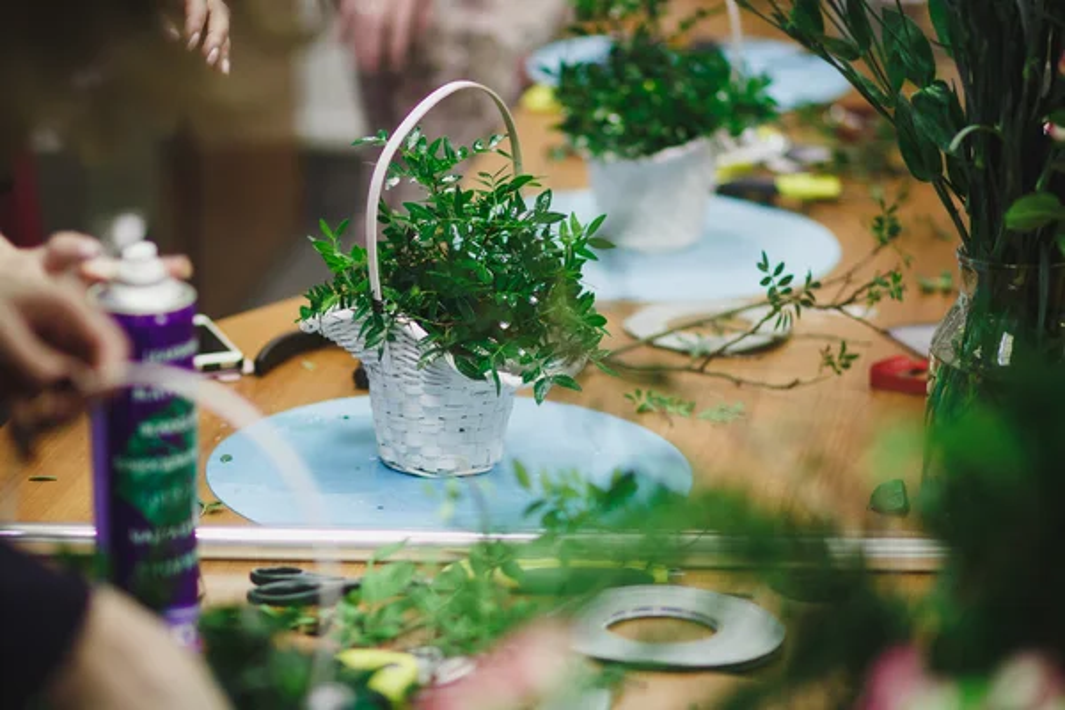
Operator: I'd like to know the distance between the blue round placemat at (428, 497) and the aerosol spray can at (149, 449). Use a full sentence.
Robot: distance from the blue round placemat at (428, 497) to the aerosol spray can at (149, 449) is roughly 0.37 meters
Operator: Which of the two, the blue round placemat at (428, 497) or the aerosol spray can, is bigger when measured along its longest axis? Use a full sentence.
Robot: Out of the blue round placemat at (428, 497) and the aerosol spray can, the one that is bigger in person is the blue round placemat.
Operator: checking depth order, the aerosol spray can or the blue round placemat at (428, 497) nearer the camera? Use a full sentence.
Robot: Weighing the aerosol spray can against the blue round placemat at (428, 497) for camera distance, the nearer is the aerosol spray can.
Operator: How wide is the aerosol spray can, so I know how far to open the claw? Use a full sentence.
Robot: To grasp the aerosol spray can, the gripper must open about 0.06 meters.
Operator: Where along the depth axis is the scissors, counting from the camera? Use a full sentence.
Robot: The photo places the scissors at a depth of 1.38 meters.
